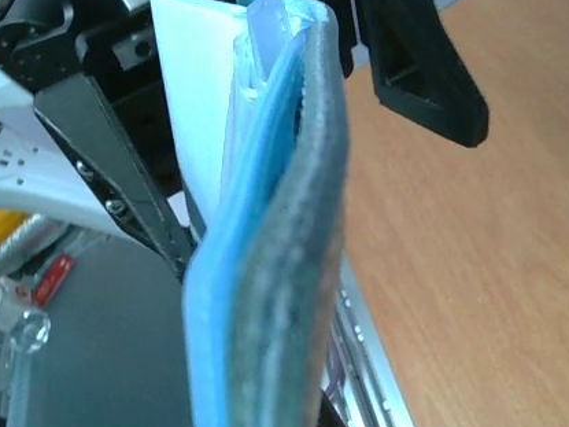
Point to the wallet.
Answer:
(269, 310)

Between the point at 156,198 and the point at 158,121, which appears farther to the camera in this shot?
the point at 158,121

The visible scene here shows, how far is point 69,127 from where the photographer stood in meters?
0.165

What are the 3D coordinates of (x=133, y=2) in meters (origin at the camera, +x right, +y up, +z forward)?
(-0.053, 0.074, 0.188)

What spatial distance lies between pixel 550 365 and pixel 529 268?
8.4 cm

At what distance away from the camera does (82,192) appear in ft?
1.520

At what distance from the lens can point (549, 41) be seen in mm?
565

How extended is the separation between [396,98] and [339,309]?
14.24 inches

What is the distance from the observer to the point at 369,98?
670 millimetres

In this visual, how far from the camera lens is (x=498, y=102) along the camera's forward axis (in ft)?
1.841

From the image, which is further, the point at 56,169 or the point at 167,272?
the point at 167,272

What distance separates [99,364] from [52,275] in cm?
23.6

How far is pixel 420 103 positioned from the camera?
19.1 cm

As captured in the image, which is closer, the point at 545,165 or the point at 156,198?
the point at 156,198

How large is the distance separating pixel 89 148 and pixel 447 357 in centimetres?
38.0

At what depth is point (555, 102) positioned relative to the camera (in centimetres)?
52.3

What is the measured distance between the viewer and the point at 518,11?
60.8 cm

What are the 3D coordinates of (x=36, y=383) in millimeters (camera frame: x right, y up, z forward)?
(-354, -242, 747)
